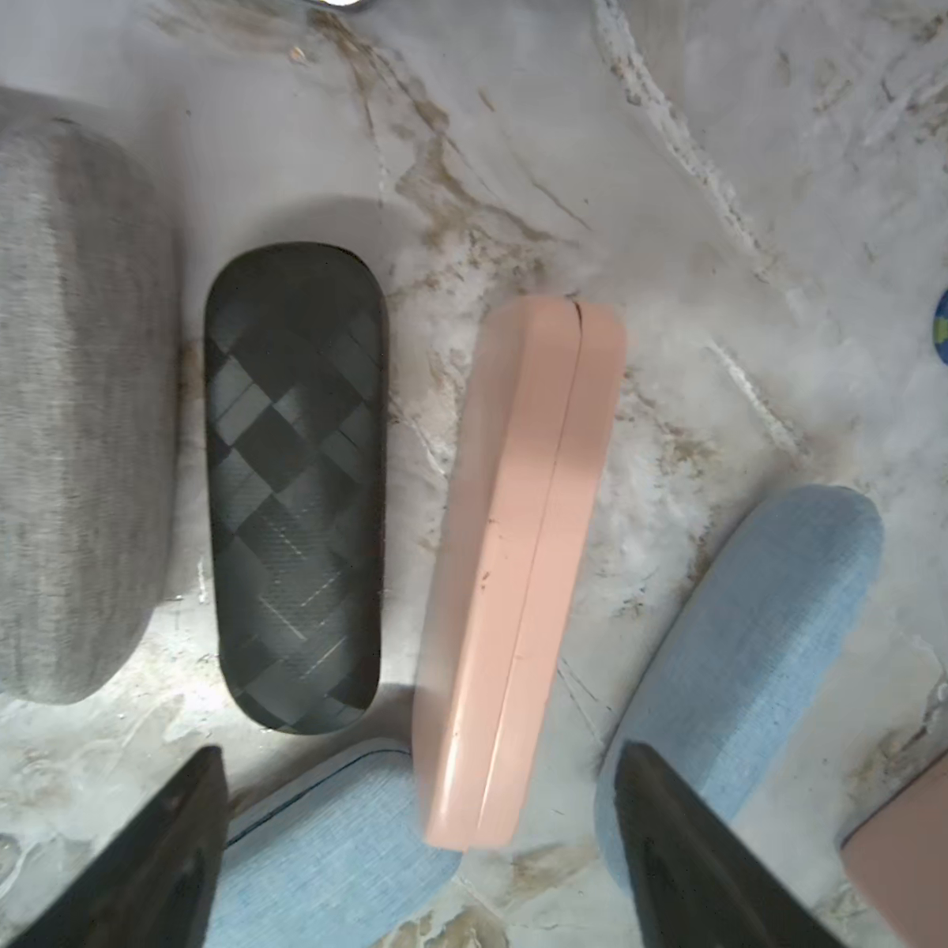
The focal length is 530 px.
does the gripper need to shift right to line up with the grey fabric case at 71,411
no
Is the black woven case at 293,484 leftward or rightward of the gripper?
left
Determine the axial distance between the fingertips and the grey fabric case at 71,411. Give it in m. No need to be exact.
0.07 m
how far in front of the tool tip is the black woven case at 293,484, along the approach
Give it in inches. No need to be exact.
3 in
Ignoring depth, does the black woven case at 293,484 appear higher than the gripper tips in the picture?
yes
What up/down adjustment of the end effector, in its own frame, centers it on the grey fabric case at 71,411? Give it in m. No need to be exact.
up by 0.04 m
